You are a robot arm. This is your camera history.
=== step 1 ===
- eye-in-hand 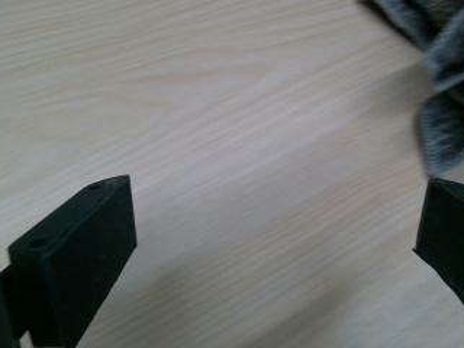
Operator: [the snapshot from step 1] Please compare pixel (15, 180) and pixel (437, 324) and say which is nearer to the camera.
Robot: pixel (437, 324)
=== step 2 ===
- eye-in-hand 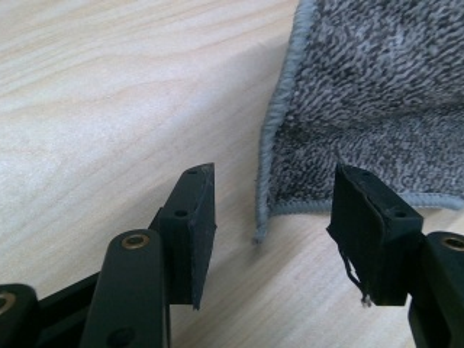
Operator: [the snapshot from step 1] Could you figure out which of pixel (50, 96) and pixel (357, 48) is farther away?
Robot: pixel (357, 48)
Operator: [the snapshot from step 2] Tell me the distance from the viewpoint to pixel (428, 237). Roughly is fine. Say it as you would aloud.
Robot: seven centimetres
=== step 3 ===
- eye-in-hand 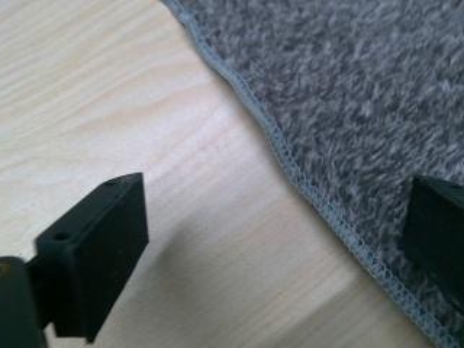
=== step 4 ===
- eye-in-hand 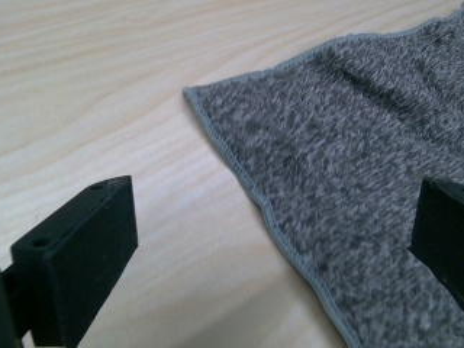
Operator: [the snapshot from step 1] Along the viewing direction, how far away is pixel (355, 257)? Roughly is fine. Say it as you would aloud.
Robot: twelve centimetres
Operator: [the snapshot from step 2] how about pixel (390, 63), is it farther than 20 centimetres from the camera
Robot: no
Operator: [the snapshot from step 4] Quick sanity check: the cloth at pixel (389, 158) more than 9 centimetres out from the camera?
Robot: yes
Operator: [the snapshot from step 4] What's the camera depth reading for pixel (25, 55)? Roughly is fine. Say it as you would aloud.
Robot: eighteen centimetres
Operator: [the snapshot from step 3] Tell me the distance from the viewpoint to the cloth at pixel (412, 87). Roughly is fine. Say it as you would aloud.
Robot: twelve centimetres
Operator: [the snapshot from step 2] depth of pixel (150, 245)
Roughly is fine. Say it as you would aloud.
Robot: seven centimetres
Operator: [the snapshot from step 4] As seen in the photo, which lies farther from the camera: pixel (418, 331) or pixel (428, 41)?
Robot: pixel (428, 41)
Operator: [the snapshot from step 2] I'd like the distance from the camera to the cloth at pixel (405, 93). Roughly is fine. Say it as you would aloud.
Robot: ten centimetres
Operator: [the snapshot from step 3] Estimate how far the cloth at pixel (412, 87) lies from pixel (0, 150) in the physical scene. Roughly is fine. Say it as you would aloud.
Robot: seventeen centimetres
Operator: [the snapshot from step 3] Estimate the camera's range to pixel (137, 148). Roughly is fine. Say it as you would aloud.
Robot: thirteen centimetres
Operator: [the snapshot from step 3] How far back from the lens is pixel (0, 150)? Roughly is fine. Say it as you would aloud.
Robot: thirteen centimetres
